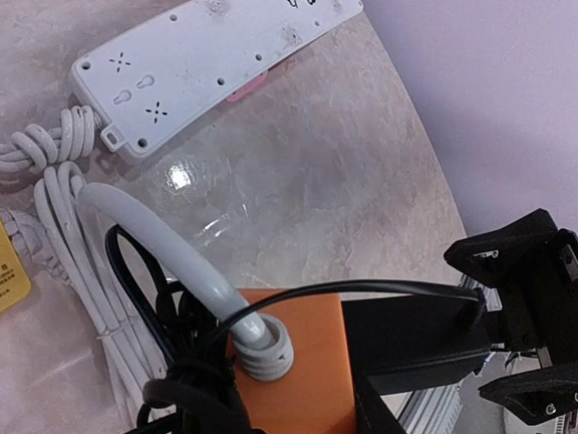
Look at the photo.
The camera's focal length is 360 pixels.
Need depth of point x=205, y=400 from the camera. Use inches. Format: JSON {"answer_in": 2.4}
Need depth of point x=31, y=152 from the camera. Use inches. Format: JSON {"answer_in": 6.1}
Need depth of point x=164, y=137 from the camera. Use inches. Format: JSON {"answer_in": 8.2}
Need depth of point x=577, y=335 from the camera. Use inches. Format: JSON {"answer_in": 6.0}
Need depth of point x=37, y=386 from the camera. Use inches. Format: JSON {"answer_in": 6.4}
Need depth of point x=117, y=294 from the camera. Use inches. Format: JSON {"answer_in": 7.1}
